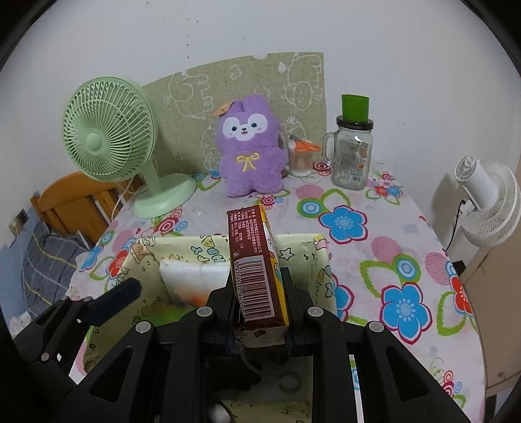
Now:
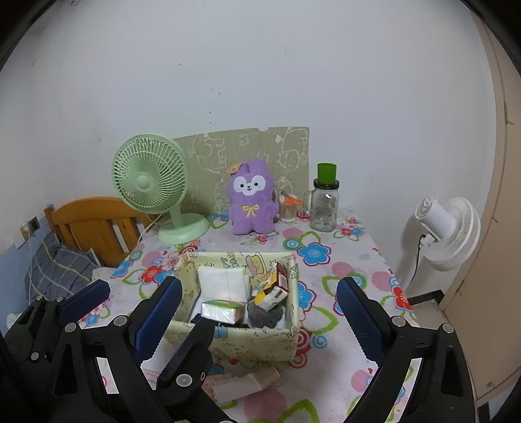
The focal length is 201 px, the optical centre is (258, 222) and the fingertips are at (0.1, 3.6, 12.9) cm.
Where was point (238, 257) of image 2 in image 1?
[220, 245]
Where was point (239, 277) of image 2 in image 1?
[224, 279]
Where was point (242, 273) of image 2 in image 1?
[228, 273]
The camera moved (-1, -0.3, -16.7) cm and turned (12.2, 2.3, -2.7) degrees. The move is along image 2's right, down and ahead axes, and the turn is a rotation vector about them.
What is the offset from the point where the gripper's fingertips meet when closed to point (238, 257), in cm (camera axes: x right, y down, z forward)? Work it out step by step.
Match in image 1: (220, 245)
Lens distortion: small
Without the rotation = (220, 245) rotated by (-12.2, -2.3, 2.7) degrees = (207, 288)
Parallax in x = 207 − 238 = -31 px
Pixels from centre = 207 − 258 = -51 px
Depth = (focal length × move right − pixels from centre × move ahead) / parallax = (201 × (-1) − (-51) × (-16.7)) / (-31) = (-201 − 851.7) / (-31) = -1052.7 / (-31) = 34.0 cm
Right of the camera ≈ -3.5 cm
Down from the camera ≈ 6.0 cm
From the fingertips = (right, down, depth) − fingertips = (-3.5, 6.0, 34.0) − (0.1, 3.6, 12.9) = (-3.6, 2.4, 21.1) cm
Between the fingers? no
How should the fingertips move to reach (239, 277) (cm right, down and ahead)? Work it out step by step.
Match in image 1: (224, 279)
Lens distortion: small
Without the rotation = (224, 279) rotated by (-12.2, -2.3, 2.7) degrees = (208, 328)
Parallax in y = 328 − 277 = 51 px
Pixels from centre = 328 − 222 = 106 px
Depth = (focal length × move down − pixels from centre × move ahead) / parallax = (201 × (-0.3) − 106 × (-16.7)) / 51 = (-60.3 − (-1770.2)) / 51 = 1709.9 / 51 = 33.5 cm
Right of the camera ≈ -3.3 cm
Down from the camera ≈ 9.3 cm
From the fingertips = (right, down, depth) − fingertips = (-3.3, 9.3, 33.5) − (0.1, 3.6, 12.9) = (-3.4, 5.7, 20.6) cm
Between the fingers? no
